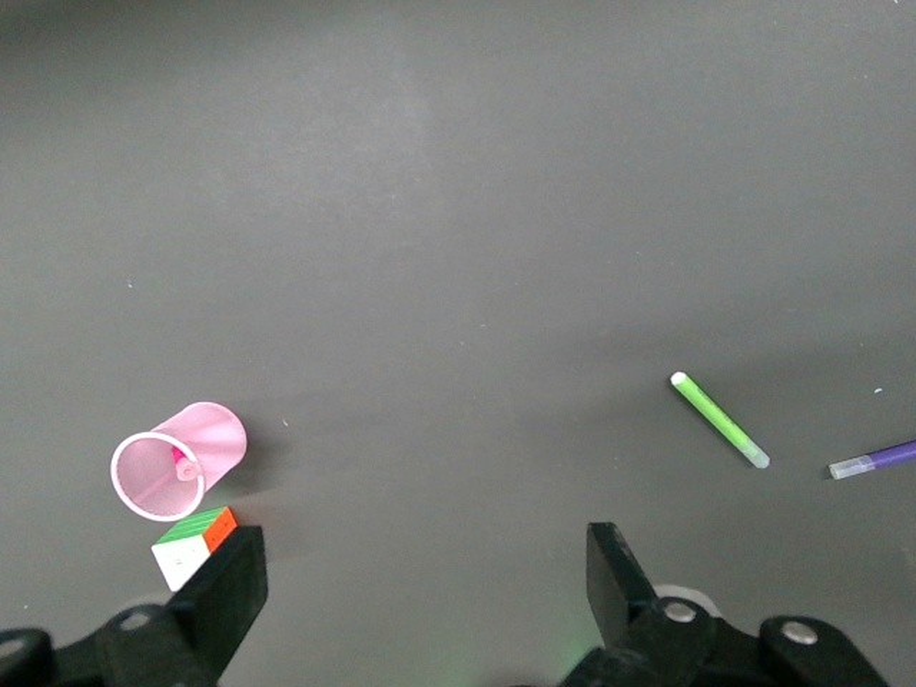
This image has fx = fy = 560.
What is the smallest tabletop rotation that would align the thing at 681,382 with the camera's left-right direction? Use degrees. 43
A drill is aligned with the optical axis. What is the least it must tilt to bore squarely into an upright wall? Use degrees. 76
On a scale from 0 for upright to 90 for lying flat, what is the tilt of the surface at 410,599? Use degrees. 90
